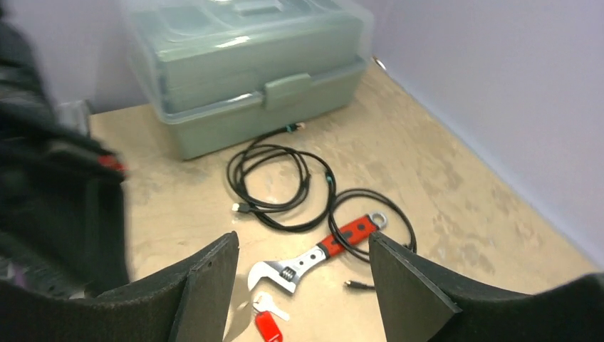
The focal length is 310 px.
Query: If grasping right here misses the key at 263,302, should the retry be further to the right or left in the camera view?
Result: left
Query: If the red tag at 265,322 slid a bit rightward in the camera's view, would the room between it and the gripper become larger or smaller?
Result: smaller
